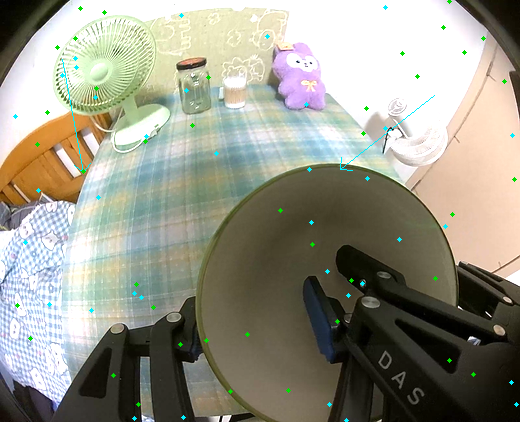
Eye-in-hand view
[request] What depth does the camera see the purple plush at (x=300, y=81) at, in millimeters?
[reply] Around 404 millimeters
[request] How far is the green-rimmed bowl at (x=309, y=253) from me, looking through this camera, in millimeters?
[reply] Around 122 millimeters
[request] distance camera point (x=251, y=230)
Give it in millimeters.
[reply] Around 96 millimeters
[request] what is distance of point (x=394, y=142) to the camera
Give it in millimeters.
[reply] Around 613 millimeters
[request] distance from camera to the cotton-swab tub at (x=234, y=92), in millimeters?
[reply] Around 401 millimeters
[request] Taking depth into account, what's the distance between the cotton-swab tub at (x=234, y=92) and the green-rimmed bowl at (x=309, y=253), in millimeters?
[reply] Around 450 millimeters
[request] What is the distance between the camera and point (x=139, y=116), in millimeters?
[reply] Around 382 millimeters
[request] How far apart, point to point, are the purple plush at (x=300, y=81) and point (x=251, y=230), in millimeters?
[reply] Around 492 millimeters
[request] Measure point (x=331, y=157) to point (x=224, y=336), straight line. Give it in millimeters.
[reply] Around 384 millimeters
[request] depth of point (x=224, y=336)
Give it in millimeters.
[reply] Around 74 millimeters
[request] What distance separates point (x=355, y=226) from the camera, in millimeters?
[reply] Around 114 millimeters
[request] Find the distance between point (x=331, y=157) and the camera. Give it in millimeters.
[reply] Around 370 millimeters
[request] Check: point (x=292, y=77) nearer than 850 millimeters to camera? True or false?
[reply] True
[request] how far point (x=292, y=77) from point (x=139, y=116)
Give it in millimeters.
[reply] Around 401 millimeters
